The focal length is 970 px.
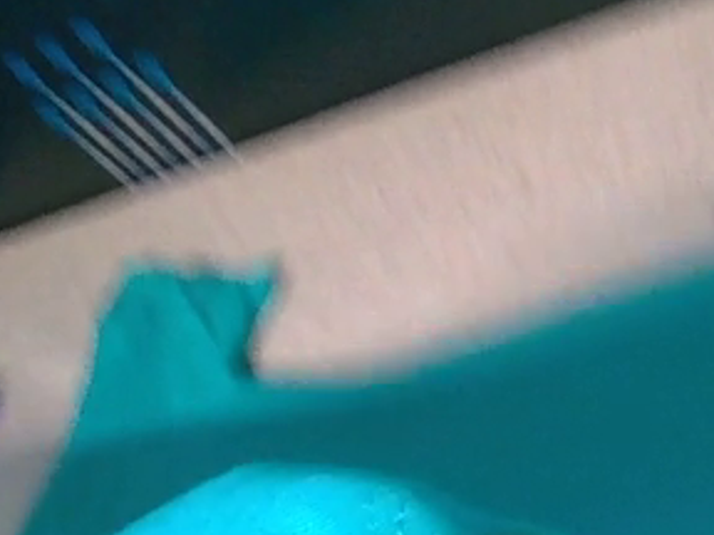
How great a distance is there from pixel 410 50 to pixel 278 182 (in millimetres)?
130

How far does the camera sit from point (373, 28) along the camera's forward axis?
2.005 feet

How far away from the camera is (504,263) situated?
505mm

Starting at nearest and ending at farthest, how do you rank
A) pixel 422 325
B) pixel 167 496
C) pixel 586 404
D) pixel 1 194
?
1. pixel 586 404
2. pixel 422 325
3. pixel 167 496
4. pixel 1 194

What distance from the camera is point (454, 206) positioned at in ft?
1.820

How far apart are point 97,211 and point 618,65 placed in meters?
0.454

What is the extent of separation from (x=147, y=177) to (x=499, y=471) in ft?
1.483

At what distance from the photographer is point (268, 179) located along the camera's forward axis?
0.686m

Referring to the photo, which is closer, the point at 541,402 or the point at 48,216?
the point at 541,402

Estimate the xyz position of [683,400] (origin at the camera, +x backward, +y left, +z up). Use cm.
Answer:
(-39.5, -13.7, -5.6)

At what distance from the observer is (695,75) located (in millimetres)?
497

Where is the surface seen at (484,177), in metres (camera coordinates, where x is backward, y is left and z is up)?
(-0.552, -0.073, 0.051)

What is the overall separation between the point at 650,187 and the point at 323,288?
0.673 feet

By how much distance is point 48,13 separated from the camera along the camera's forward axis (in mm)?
664

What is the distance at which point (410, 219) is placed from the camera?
0.571m

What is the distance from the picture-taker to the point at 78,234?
2.670 feet

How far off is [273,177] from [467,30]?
0.563ft

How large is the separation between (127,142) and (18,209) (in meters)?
0.165

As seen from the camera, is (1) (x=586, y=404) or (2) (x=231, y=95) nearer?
(1) (x=586, y=404)

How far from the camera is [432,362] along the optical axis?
49.7cm

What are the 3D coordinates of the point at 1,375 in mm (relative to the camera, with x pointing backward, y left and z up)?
(-763, 269, -83)

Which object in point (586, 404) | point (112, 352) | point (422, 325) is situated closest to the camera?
point (586, 404)
